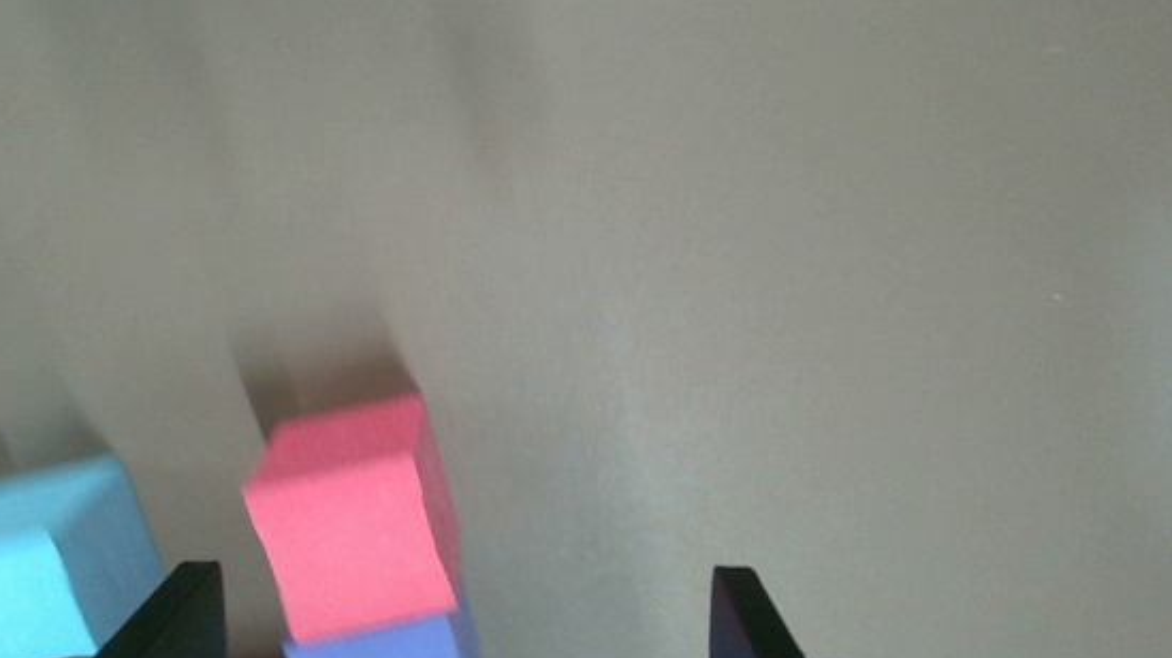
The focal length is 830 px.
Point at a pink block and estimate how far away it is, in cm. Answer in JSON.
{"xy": [349, 494], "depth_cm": 27.5}
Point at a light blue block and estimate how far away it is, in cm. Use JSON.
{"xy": [39, 562], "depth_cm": 27.6}
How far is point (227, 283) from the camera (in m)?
0.32
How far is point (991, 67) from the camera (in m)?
0.32
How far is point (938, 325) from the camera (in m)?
0.34
